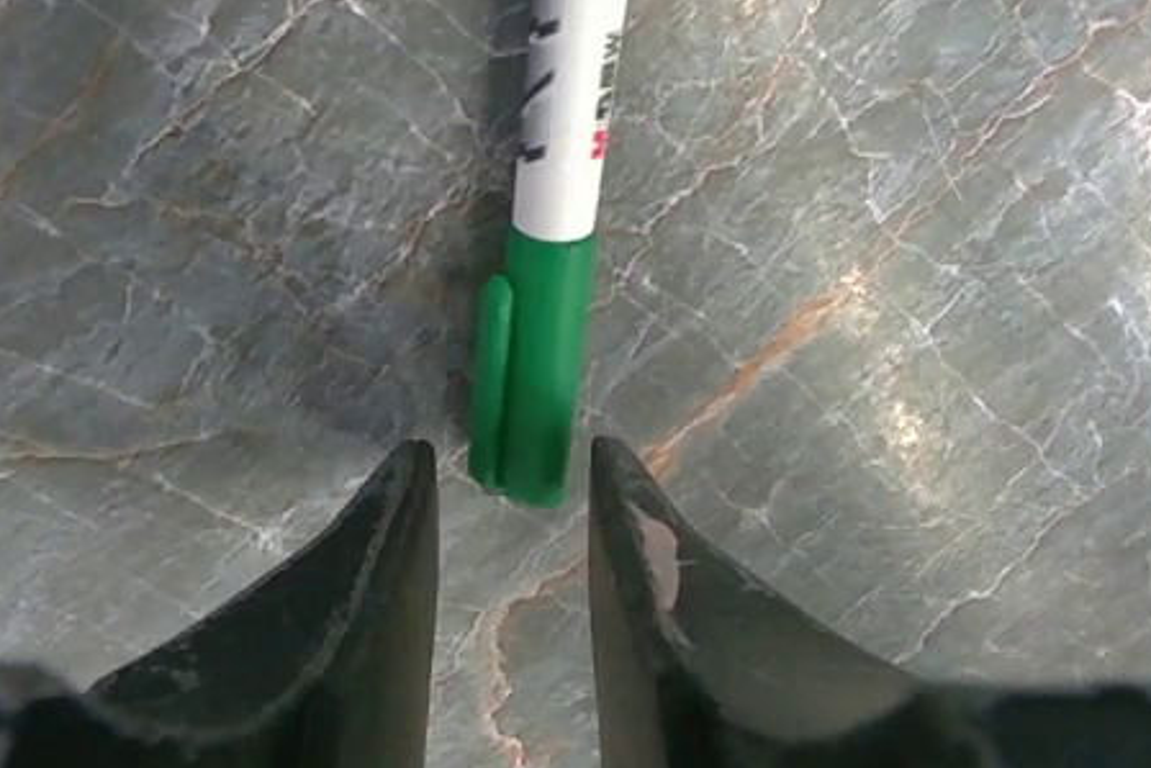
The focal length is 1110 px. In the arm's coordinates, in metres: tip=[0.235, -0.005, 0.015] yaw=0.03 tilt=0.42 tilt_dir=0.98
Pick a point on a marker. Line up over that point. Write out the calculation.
Marker: pixel (535, 304)
Going straight down, the gripper lands at: (511, 465)
Gap right in the image ≈ 0.004 m
Gap up in the image ≈ 0.025 m
Image right, in the arm's axes = (cos(yaw), sin(yaw)) = (cos(0.03), sin(0.03)) = (1.000, 0.030)
Image up, in the arm's axes = (-sin(yaw), cos(yaw)) = (-0.030, 1.000)
Move = gap right * image right + gap up * image up = 0.004 * (1.000, 0.030) + 0.025 * (-0.030, 1.000) = (0.003, 0.025) m
Target = tip + move = (0.235, -0.005) + (0.003, 0.025) = (0.238, 0.020) m
Length of the move = sqrt(0.003^2 + 0.025^2) = 0.025 m
Lined up to begin with (within 0.02 m)? 0.025 >= 0.02, so no
